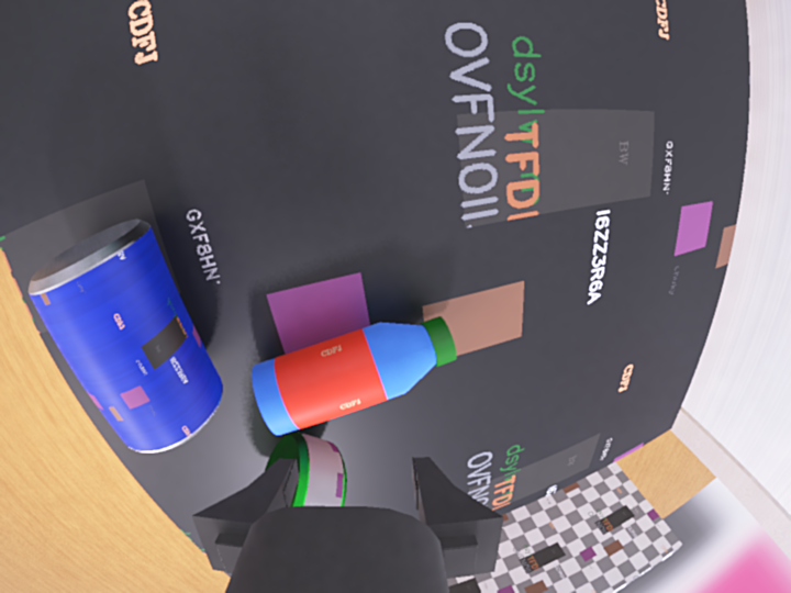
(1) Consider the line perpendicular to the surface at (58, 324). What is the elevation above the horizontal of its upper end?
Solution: 73 degrees.
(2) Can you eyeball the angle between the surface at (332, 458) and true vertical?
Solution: 1 degree.
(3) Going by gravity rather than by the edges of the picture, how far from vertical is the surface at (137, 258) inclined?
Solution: 22 degrees.
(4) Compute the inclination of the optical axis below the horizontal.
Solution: 59 degrees.
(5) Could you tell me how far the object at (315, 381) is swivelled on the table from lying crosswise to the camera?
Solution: 13 degrees.
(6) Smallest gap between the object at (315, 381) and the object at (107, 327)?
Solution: 1.8 cm.
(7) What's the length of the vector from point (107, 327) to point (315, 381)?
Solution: 11.7 cm.
